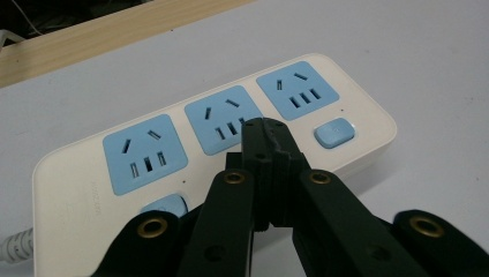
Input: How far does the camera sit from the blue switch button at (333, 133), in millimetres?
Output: Approx. 116 mm.
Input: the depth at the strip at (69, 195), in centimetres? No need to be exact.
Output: Approx. 11 cm.
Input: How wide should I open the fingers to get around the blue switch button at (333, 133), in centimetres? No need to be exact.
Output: Approx. 1 cm.
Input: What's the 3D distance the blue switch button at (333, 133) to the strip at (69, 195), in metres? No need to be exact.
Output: Approx. 0.12 m.
